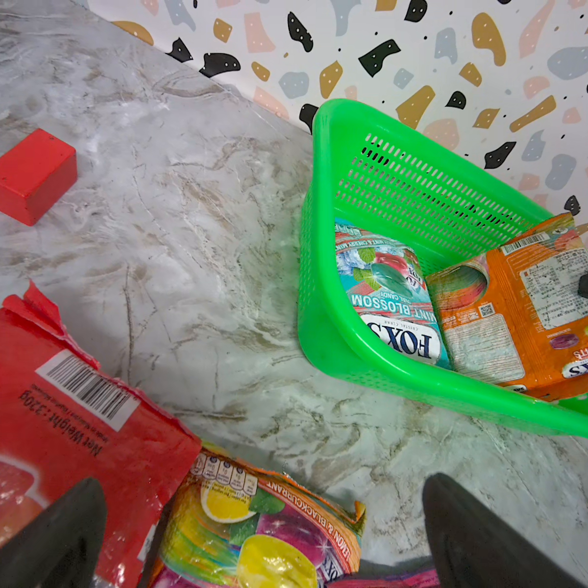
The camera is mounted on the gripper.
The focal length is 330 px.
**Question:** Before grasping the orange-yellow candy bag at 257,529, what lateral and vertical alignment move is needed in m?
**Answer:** 0.003 m left / 0.093 m down.

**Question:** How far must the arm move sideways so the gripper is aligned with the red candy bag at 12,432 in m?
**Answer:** 0.103 m left.

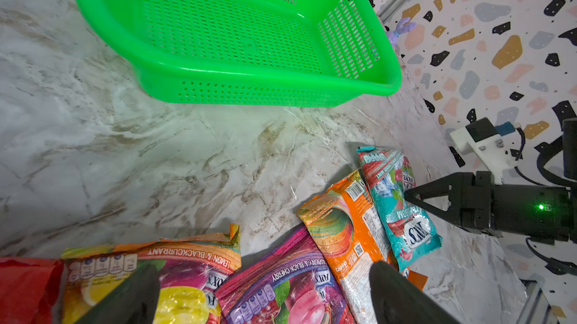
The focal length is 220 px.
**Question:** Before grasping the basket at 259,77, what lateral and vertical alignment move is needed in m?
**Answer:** 0.004 m left / 0.055 m up.

